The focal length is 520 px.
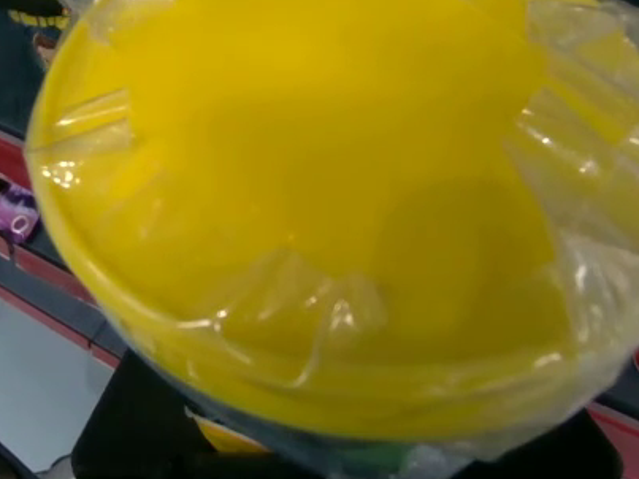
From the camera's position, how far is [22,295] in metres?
1.226

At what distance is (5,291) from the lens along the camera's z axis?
124.9cm

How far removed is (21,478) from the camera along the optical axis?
39.5 centimetres

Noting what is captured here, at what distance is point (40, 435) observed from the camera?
1187mm

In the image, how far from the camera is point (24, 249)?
2.699ft
